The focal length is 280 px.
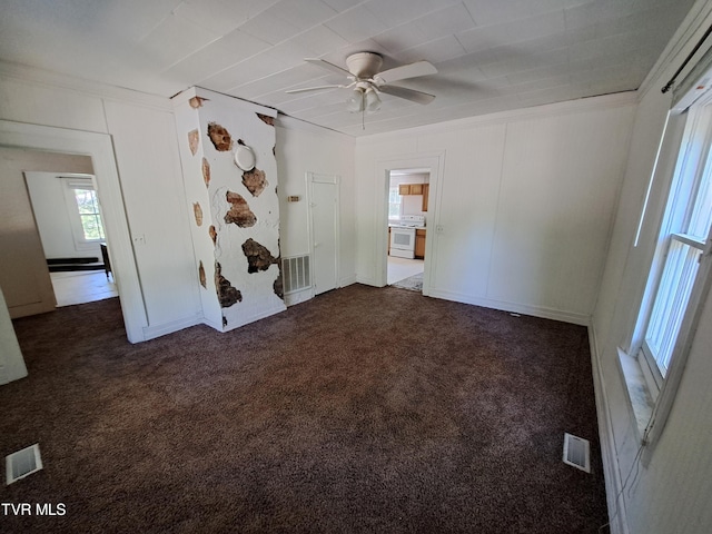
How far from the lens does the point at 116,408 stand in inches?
77.5

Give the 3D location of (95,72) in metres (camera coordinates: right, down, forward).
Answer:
(-2.14, -1.59, 2.27)

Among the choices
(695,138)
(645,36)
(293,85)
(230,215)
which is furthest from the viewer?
(230,215)

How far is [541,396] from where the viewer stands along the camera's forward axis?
2072 mm

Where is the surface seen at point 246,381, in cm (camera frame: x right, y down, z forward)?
(-90, 94, 228)

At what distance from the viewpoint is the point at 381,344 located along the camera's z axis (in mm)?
2854

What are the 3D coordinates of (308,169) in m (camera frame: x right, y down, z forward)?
(-0.67, -1.39, 3.94)

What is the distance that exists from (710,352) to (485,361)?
6.01 feet

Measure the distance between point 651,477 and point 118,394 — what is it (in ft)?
10.2

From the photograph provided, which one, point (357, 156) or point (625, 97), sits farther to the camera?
point (357, 156)

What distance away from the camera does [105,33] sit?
1.75 meters

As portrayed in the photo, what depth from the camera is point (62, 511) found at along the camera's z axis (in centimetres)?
132

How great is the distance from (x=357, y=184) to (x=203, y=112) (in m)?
2.52

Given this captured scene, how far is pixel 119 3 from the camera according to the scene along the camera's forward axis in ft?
4.84

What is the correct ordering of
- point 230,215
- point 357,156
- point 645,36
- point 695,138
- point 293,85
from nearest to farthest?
1. point 695,138
2. point 645,36
3. point 293,85
4. point 230,215
5. point 357,156

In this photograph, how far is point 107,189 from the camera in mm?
2625

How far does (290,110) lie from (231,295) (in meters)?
2.25

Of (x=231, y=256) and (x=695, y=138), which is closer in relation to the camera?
(x=695, y=138)

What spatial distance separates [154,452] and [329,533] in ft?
3.77

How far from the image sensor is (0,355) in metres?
2.19

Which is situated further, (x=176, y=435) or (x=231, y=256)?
(x=231, y=256)

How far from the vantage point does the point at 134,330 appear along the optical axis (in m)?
2.88

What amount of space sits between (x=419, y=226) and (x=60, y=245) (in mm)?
8477
